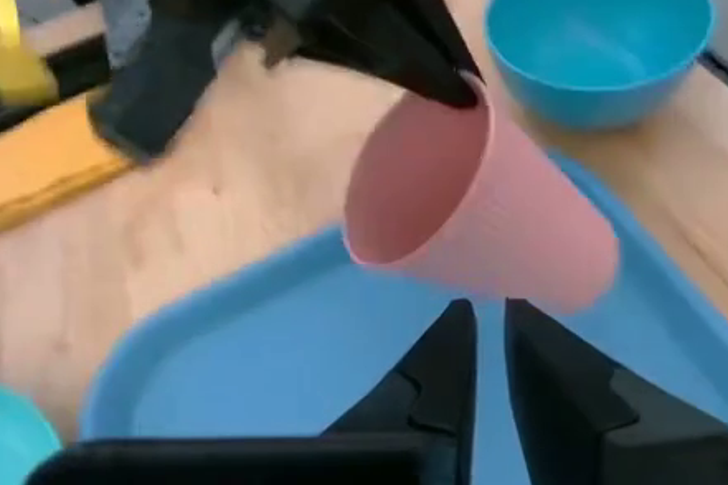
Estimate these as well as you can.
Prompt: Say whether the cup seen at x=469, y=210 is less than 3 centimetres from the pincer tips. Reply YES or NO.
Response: NO.

